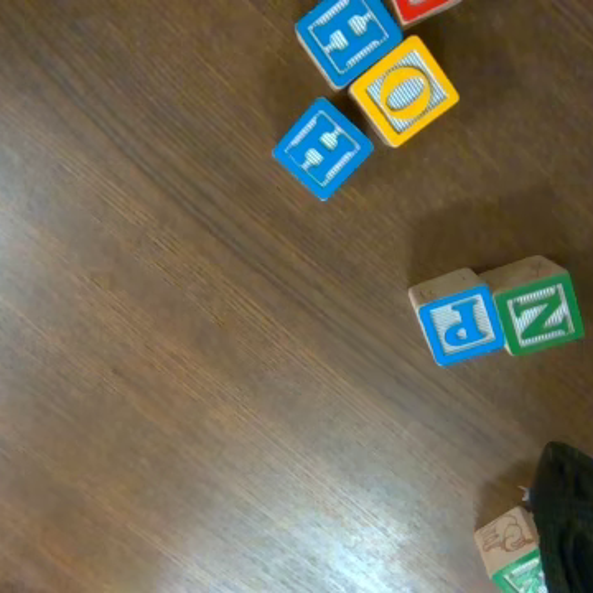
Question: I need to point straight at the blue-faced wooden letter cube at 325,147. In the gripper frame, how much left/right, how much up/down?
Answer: right 3.6 cm / up 3.2 cm

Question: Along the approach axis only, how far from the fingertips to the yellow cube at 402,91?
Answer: 14.9 cm

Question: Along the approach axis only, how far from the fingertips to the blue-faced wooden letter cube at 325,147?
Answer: 14.9 cm

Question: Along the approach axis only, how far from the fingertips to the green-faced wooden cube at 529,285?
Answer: 12.7 cm

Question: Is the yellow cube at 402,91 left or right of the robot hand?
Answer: right

